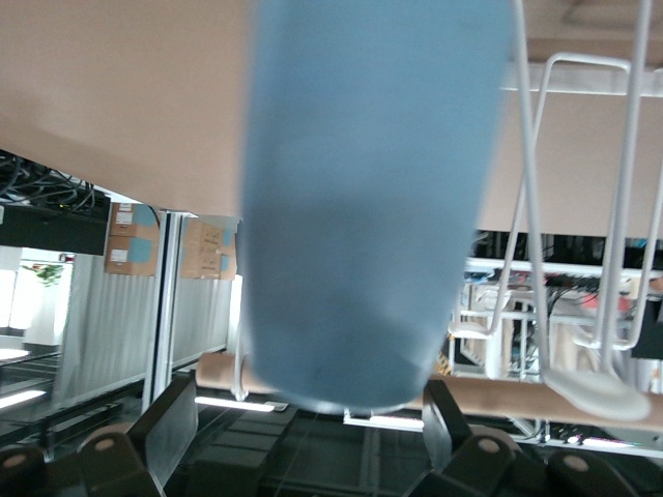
> Check which of the spot at (168, 34) and the spot at (324, 34) is farther from the camera. Tell me briefly.
My answer is the spot at (168, 34).
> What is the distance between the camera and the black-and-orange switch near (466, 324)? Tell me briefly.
I don't see any black-and-orange switch in this image.
> cup visible?
Yes.
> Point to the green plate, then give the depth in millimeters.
I can't answer that: there isn't a green plate in the photo.
> how far apart the rod near (538, 400) and the spot at (393, 17)
Tell me briefly.
It's about 136 millimeters.
